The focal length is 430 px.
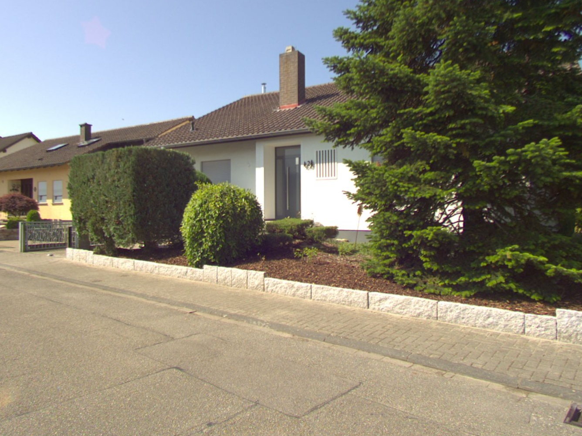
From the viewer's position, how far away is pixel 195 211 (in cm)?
941

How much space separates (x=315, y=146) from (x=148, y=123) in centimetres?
1856

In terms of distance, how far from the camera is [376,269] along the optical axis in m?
7.71

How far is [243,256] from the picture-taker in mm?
9756

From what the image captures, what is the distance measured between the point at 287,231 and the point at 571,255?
19.2 ft

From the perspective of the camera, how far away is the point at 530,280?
628cm

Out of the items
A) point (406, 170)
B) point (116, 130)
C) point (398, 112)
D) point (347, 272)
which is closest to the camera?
point (406, 170)

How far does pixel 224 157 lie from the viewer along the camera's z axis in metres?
15.7

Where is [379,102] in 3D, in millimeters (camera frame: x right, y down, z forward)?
(1325, -1719, 6698)

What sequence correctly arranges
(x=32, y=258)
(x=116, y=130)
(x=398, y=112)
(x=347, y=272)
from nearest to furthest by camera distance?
(x=398, y=112) → (x=347, y=272) → (x=32, y=258) → (x=116, y=130)

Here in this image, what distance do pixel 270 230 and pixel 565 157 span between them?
6.50 meters

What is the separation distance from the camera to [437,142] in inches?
246

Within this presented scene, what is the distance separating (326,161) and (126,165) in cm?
575

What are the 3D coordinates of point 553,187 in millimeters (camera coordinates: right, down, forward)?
(4473, -516, 7901)

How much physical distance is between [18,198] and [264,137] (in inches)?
679

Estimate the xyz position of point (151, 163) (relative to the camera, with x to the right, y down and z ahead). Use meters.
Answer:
(-3.53, -1.34, 10.66)

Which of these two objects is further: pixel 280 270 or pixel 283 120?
pixel 283 120

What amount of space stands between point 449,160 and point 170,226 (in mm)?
7110

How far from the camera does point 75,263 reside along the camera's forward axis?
38.1 feet

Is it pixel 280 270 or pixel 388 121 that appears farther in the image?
pixel 280 270

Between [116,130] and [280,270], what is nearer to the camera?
[280,270]

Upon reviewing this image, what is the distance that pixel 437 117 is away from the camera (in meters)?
6.31

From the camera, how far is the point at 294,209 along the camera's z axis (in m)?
14.4
